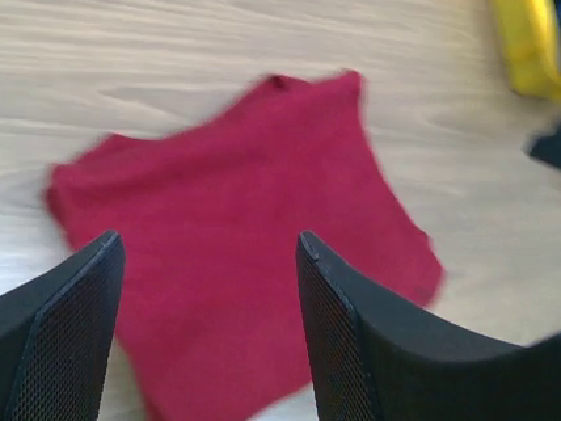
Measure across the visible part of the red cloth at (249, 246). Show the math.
Physical size: about 18.9 cm
Edge pixels: (198, 127), (308, 382)
Size in the image = sqrt((308 - 198)^2 + (382 - 127)^2) = 278 px
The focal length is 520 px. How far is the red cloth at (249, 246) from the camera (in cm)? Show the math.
Depth = focal length * physical size / size in the image = 520 * 18.9 / 278 = 35.4 cm
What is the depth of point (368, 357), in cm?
7.0
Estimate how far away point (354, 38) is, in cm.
47.7
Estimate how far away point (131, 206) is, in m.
0.33
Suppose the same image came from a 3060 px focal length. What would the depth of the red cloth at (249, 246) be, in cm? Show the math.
Depth = focal length * physical size / size in the image = 3060 * 18.9 / 278 = 208.0 cm
